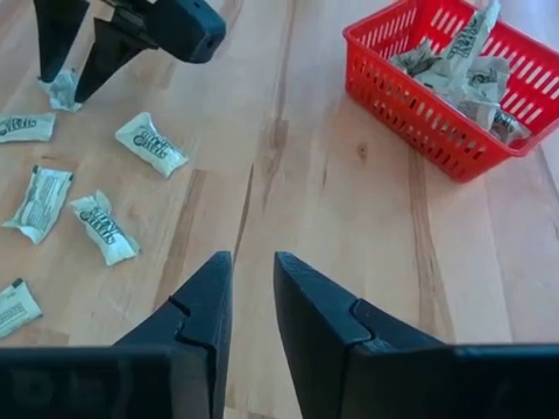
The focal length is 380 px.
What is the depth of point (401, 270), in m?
0.248
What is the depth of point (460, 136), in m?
0.253
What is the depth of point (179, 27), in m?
0.247
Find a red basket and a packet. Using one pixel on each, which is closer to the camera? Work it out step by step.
Red basket: pixel (554, 86), depth ≈ 28.0 cm
Packet: pixel (119, 248), depth ≈ 24.9 cm
Compare the depths: 24.9 < 28.0
Answer: packet
